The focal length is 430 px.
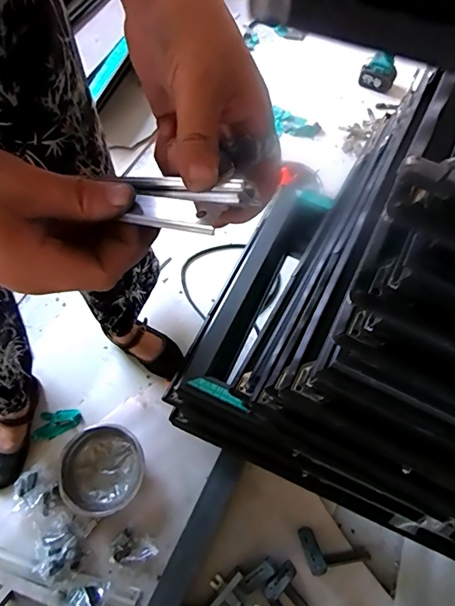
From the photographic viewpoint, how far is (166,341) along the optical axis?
1097 mm

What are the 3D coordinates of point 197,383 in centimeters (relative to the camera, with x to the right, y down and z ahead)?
(-5.4, 14.5, 76.1)

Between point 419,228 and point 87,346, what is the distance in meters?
1.048

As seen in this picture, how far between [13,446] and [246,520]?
545 millimetres

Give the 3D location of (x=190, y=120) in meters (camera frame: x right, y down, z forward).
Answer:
(-0.019, -0.093, 0.220)

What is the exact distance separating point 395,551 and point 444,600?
0.392 feet

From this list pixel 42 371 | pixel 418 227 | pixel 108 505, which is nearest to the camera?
pixel 418 227

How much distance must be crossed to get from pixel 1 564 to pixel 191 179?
3.245 ft

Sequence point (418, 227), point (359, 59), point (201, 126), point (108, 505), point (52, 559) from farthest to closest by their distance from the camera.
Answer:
point (359, 59), point (108, 505), point (52, 559), point (201, 126), point (418, 227)

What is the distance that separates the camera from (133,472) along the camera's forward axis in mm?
986

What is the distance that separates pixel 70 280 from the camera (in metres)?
0.222

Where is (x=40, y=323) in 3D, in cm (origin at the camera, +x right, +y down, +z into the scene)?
(-49.4, 5.4, 113.9)

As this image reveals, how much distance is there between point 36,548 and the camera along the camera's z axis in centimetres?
86.5

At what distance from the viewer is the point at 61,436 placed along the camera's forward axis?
103.2 centimetres

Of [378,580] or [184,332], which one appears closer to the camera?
[378,580]

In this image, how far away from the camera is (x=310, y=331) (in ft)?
1.233

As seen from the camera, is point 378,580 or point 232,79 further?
point 378,580

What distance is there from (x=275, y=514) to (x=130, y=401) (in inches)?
16.74

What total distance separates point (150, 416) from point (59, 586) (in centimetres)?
37.9

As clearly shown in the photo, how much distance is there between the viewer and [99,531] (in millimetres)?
917

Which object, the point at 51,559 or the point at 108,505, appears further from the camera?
the point at 108,505

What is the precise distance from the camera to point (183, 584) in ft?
2.676

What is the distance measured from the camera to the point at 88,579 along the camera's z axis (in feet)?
2.796
